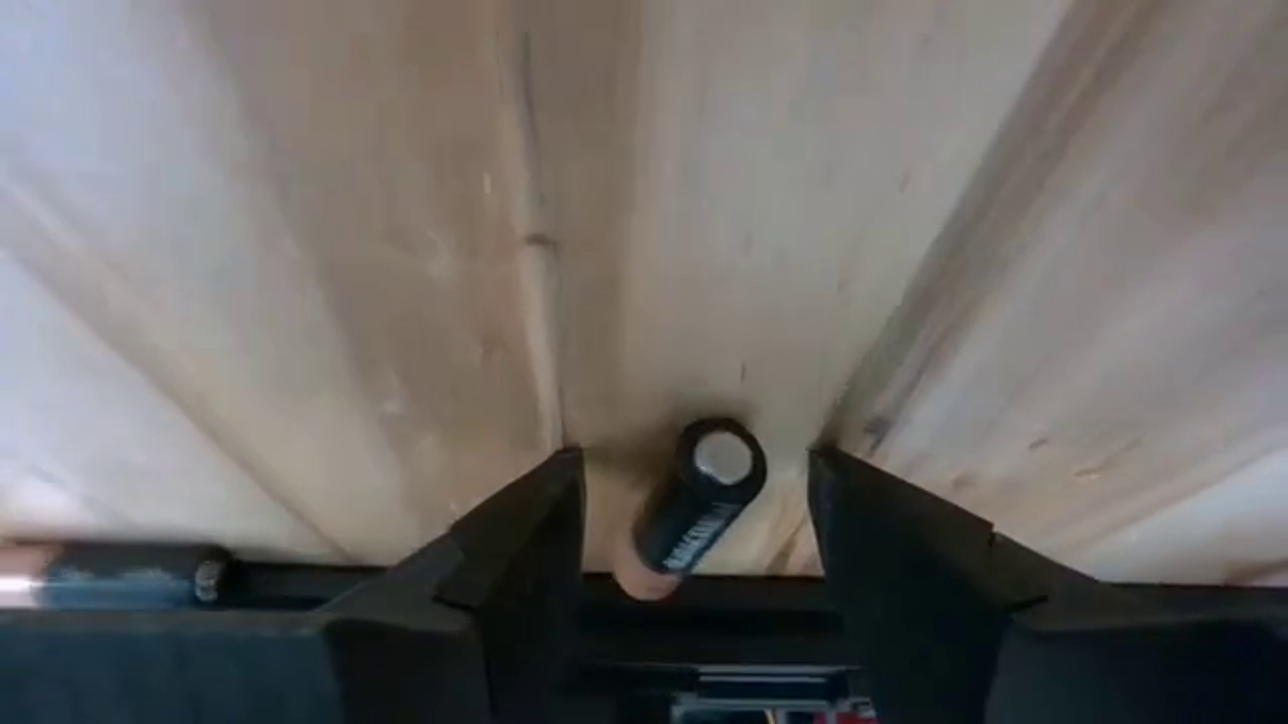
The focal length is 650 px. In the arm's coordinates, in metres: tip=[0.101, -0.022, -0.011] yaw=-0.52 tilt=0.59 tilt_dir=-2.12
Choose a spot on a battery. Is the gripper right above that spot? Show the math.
Battery: at (693, 511)
Where the gripper would land: (708, 481)
Error right in the image ≈ -0.002 m
Error up in the image ≈ 0.004 m
Image right, in the arm's axes = (cos(yaw), sin(yaw)) = (cos(-0.52), sin(-0.52)) = (0.868, -0.497)
Image up, in the arm's axes = (-sin(yaw), cos(yaw)) = (0.497, 0.868)
Move = error right * image right + error up * image up = -0.002 * (0.868, -0.497) + 0.004 * (0.497, 0.868) = (0.000, 0.004) m
New position = tip + move = (0.101, -0.022) + (0.000, 0.004) = (0.101, -0.018) m
Length of the move = sqrt(0.000^2 + 0.004^2) = 0.004 m
Lined up (within 0.02 m)? 0.004 < 0.02, so yes
